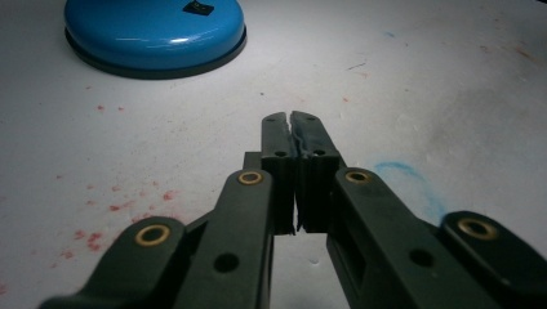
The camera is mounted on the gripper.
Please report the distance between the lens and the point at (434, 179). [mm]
173
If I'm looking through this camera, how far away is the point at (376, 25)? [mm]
308
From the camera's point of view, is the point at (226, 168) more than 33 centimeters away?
Nope
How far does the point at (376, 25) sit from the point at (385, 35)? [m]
0.023
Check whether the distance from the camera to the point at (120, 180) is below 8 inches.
Yep
